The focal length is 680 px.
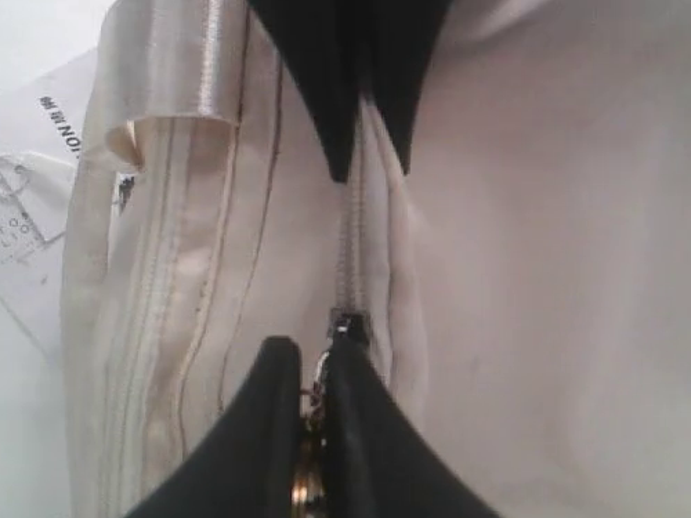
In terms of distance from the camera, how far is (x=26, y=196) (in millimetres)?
307

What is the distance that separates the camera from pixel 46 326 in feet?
0.993

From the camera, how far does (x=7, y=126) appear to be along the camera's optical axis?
31.1 cm

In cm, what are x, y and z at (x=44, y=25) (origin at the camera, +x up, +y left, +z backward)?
(11.3, 14.5, -32.2)

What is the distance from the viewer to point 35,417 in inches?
11.77

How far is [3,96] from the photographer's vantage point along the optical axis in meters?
0.313

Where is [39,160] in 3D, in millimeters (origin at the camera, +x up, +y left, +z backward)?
(46, 142, -312)

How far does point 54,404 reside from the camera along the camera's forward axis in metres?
0.302

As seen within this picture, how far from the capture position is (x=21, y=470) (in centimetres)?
29.5

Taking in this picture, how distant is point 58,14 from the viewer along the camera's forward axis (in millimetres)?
324

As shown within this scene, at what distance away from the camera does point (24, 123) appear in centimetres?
31.3

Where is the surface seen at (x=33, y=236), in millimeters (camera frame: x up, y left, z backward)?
(10, 141, -305)
